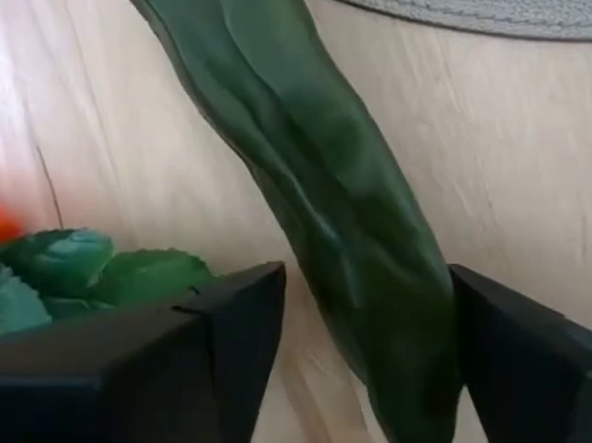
In image space from the wrist cam, does the gripper go up or down toward the green cucumber-like vegetable seen at (302, 166)?
Options: up | down
-> up
Is the green cucumber-like vegetable seen at (302, 166) located on the left relative to the gripper in this image?
Options: No | Yes
-> Yes
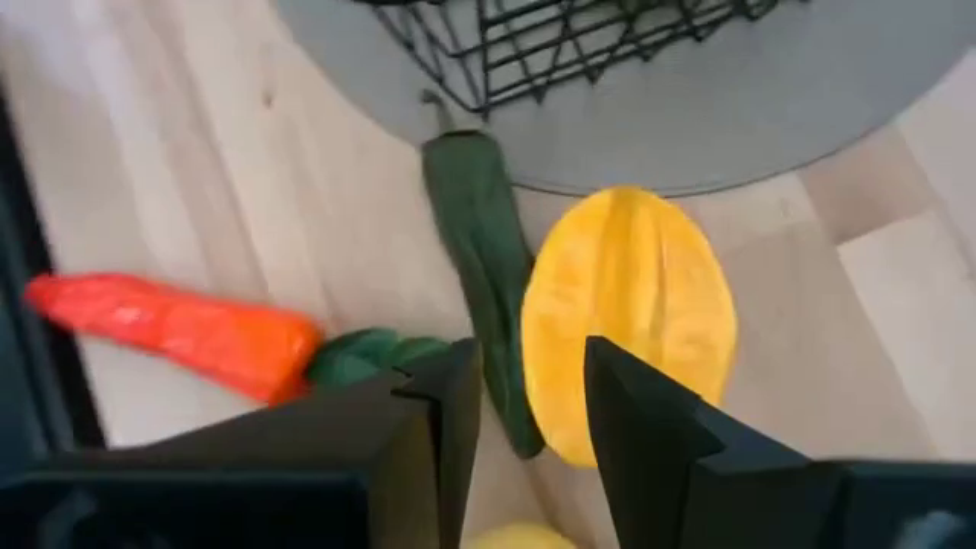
Is the squash seen at (629, 290) located on the left relative to the gripper in this image?
Options: No | Yes
-> No
